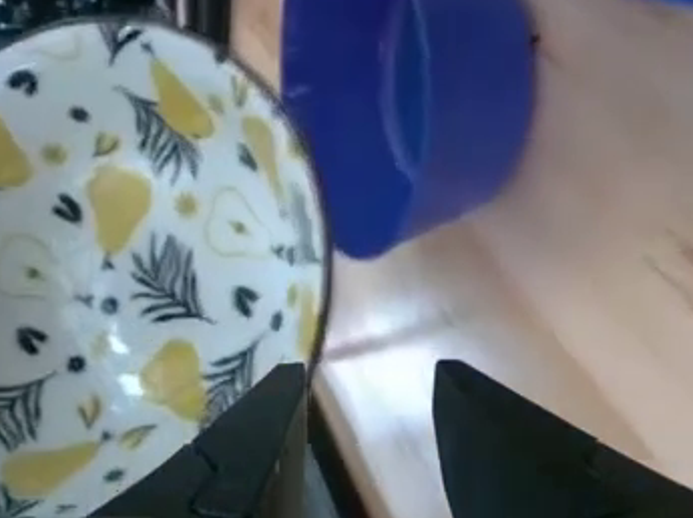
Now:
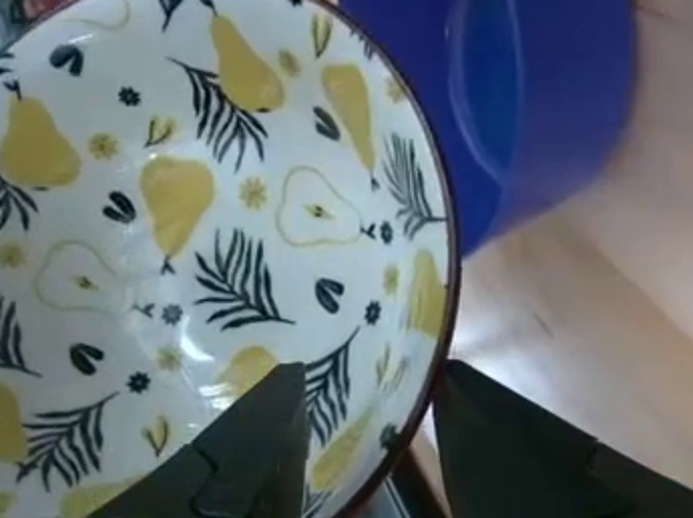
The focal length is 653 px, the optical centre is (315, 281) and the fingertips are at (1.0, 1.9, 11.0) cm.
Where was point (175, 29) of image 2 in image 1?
[120, 65]
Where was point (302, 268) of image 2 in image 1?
[224, 275]
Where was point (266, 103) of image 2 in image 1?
[198, 131]
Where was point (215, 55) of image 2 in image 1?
[155, 89]
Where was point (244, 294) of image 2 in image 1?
[172, 293]
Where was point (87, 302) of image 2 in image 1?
[34, 290]
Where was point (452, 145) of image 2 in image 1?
[380, 159]
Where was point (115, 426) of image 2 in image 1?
[52, 402]
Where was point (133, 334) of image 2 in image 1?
[74, 321]
